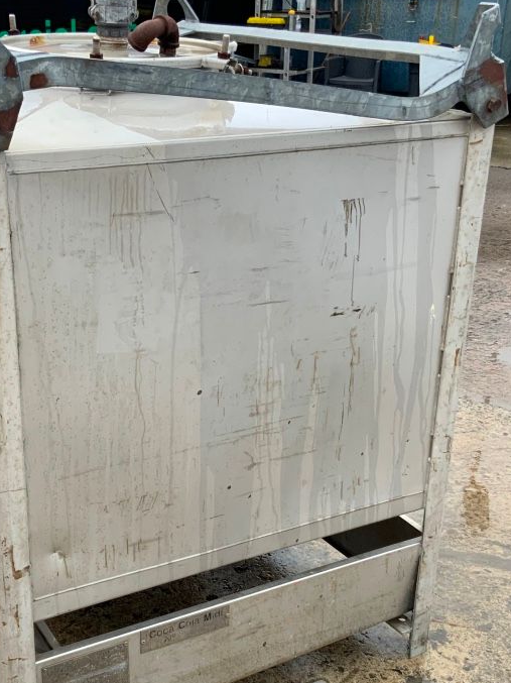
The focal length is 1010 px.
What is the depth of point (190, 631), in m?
1.961
